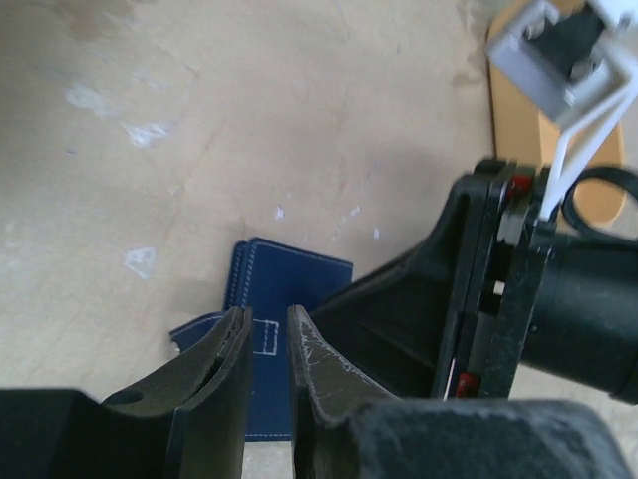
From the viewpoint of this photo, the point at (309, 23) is 28.3 cm away.
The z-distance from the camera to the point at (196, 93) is 24.3 cm.
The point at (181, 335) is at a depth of 22.5 cm.
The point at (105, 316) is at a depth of 21.1 cm.
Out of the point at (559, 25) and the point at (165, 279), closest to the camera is the point at (559, 25).
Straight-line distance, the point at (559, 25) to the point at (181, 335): 20.9 cm.
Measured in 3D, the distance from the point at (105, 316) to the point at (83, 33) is 14.9 cm.
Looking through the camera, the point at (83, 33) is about 21.7 cm away.
